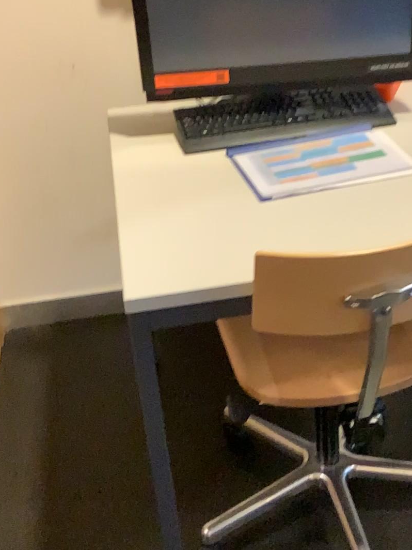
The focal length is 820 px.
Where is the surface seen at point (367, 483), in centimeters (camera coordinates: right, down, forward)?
(36, 46, 184)

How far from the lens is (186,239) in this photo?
4.41 ft

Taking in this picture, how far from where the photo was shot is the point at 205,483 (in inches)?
73.9

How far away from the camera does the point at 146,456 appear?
4.62ft

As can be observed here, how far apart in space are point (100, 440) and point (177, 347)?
0.38 m

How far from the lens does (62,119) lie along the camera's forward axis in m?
2.16

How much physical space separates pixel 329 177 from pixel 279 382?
380mm

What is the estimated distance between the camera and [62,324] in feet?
8.06

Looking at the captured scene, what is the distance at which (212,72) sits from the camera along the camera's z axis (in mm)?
1665

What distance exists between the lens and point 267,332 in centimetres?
126

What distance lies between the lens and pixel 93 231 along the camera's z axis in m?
2.37

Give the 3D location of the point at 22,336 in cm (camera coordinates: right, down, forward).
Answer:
(-53, 18, 244)

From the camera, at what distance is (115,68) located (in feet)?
6.93

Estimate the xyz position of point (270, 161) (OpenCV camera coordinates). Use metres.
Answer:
(0.12, -0.21, 1.55)
